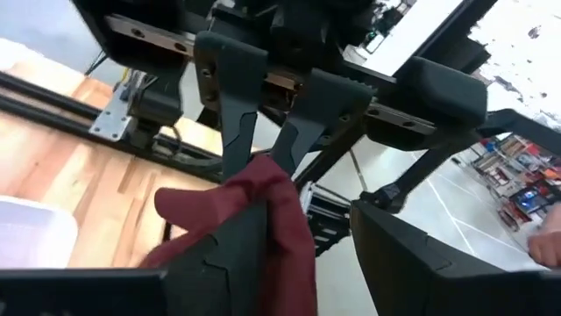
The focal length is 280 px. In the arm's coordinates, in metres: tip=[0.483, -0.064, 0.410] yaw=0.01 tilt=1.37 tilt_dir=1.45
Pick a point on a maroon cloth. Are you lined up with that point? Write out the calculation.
Maroon cloth: pixel (287, 211)
Where the gripper would land if it went straight down: (306, 213)
Error right in the image ≈ -0.009 m
Error up in the image ≈ -0.003 m
Image right, in the arm's axes = (cos(yaw), sin(yaw)) = (cos(0.01), sin(0.01)) = (1.000, 0.010)
Image up, in the arm's axes = (-sin(yaw), cos(yaw)) = (-0.010, 1.000)
Move = error right × image right + error up × image up = -0.009 × (1.000, 0.010) + (-0.003) × (-0.010, 1.000) = (-0.009, -0.003) m
Target = tip + move = (0.483, -0.064) + (-0.009, -0.003) = (0.474, -0.067) m
Distance to move = √((-0.009)² + (-0.003)²) = 0.009 m
Lined up (within 0.02 m)? 0.009 < 0.02, so yes
